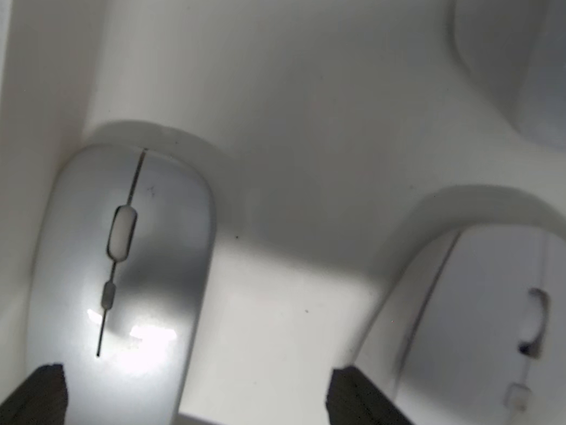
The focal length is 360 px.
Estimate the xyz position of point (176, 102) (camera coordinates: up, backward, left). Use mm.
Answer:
(34, -113, 35)

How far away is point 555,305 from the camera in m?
0.129

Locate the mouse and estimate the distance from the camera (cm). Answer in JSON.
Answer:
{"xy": [124, 286], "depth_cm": 10.6}

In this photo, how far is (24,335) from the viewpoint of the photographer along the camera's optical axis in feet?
0.382

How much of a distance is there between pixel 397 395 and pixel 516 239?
56 millimetres

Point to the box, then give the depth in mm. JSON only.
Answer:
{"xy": [287, 27], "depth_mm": 111}

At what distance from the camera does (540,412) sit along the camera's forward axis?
4.95 inches

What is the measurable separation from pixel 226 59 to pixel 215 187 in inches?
1.55

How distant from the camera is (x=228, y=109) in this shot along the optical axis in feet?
0.379

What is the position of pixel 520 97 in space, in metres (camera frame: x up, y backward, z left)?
(0.030, -0.112, -0.062)

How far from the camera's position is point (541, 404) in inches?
4.95

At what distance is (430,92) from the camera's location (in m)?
0.120

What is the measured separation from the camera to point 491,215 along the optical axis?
134mm

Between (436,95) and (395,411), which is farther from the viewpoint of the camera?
(436,95)

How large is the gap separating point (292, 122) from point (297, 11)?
0.031 metres

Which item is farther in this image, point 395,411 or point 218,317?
point 218,317

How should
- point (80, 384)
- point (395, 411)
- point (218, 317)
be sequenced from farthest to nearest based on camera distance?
point (218, 317), point (80, 384), point (395, 411)

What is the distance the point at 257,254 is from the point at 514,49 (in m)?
0.092

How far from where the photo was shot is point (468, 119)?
0.124m
